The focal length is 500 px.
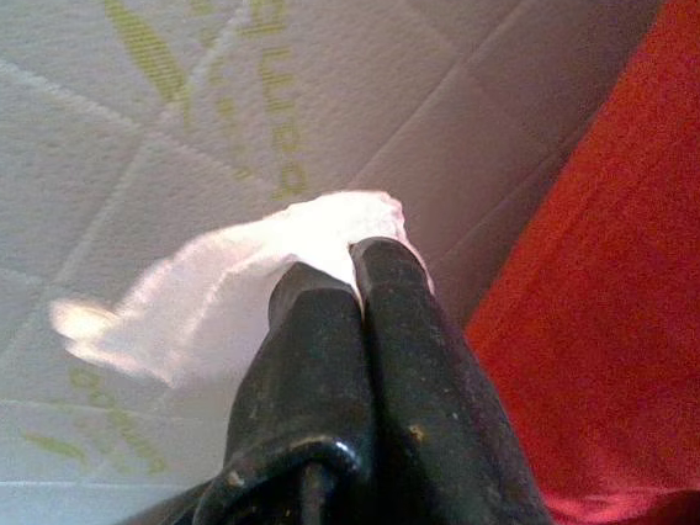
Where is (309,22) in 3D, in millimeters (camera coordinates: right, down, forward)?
(-17, -98, 200)

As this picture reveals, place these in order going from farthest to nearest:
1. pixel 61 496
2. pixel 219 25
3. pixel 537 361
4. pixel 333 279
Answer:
pixel 61 496, pixel 537 361, pixel 219 25, pixel 333 279

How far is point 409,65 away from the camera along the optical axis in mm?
229

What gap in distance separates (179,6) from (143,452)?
0.366 metres

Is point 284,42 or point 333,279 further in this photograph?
point 284,42

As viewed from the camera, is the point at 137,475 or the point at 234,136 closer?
the point at 234,136

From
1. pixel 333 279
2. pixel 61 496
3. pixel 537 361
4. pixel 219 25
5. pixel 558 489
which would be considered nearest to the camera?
pixel 333 279

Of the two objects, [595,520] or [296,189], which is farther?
[595,520]

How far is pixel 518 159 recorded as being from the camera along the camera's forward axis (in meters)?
0.295

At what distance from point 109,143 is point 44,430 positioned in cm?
24.9

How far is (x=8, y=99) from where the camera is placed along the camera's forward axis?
184mm

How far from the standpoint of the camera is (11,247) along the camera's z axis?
9.08 inches

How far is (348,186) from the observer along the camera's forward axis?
0.268 metres

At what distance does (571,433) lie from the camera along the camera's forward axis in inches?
9.67

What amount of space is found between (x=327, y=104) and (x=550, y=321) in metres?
0.140

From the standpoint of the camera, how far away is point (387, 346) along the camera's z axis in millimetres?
62

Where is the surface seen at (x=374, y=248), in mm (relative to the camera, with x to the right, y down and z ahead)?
(4, -2, 87)

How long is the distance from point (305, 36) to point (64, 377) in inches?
10.12

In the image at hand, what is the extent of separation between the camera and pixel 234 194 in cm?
24.8

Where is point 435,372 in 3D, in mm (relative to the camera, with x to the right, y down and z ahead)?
(10, 13, 58)

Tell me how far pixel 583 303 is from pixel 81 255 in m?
0.234

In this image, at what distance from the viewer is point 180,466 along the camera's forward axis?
457mm

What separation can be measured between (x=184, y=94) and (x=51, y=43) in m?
0.049
